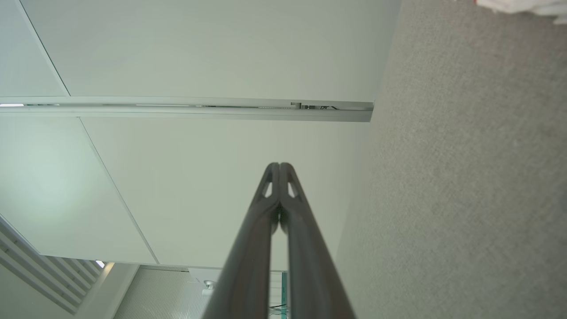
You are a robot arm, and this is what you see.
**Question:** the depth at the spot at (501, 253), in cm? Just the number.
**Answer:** 13.5

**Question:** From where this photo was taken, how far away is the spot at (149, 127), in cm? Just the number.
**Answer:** 76.7

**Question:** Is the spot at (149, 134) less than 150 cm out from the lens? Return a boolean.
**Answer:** True

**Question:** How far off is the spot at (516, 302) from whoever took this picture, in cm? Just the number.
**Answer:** 12.4

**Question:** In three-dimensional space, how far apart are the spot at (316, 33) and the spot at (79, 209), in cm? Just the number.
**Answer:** 127.7

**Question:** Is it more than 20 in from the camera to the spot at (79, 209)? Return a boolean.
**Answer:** True

